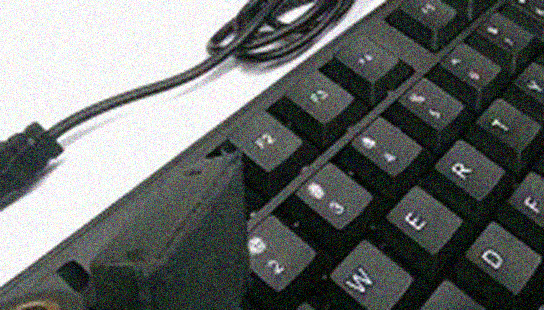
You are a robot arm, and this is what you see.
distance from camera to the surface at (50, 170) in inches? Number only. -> 6.4
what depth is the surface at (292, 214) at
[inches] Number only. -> 5.2
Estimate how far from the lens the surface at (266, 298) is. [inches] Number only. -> 4.7
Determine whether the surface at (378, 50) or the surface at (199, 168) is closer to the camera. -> surface at (199, 168)
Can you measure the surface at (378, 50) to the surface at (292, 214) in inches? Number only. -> 2.1
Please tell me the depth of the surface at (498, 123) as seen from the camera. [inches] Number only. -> 5.5
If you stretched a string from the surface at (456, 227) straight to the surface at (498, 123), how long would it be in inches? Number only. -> 1.3
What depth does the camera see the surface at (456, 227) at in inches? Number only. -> 4.9
